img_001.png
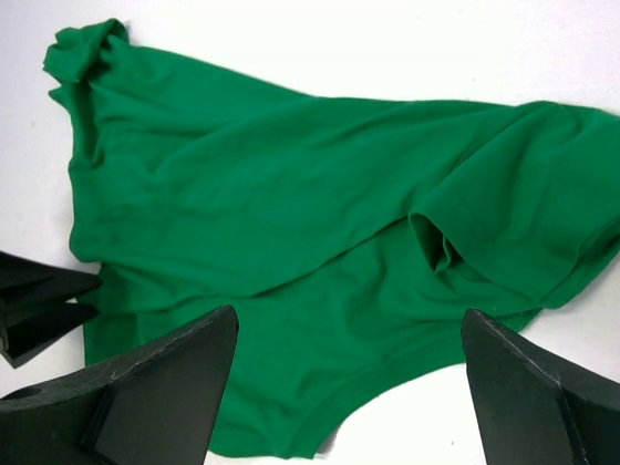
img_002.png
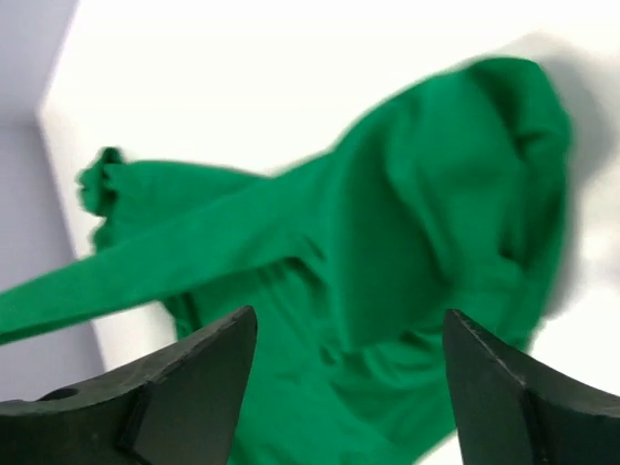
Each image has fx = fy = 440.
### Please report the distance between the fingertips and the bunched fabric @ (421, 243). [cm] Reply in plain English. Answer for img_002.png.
About 6.8 centimeters.

